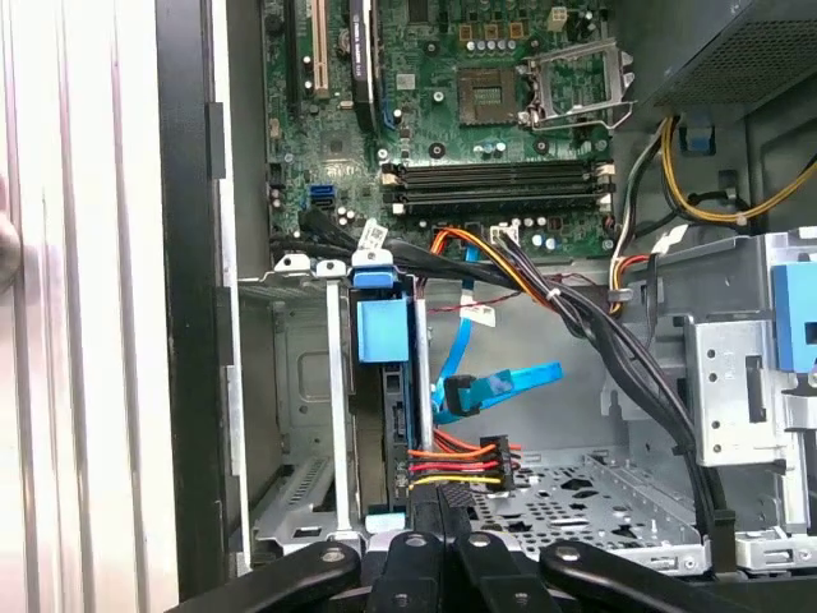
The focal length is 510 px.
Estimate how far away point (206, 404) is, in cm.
19.8
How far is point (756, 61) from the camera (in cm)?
27.9
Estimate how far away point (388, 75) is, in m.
0.362
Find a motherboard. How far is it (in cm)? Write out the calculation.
Location: (424, 115)
Opposite edges: (268, 129), (610, 129)
Size in pixels = 610 - 268 = 342 px
Physical size ≈ 24.2 cm
Depth = focal length · physical size / size in pixels = 510 · 24.2 / 342 = 36.1 cm
